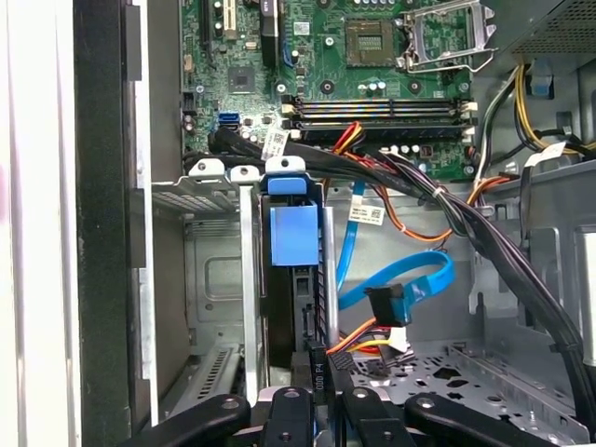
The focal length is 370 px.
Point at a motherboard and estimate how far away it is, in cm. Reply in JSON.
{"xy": [304, 67], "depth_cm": 30.8}
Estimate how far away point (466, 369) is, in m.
0.279
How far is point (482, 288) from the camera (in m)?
0.267
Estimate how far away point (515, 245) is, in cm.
23.0
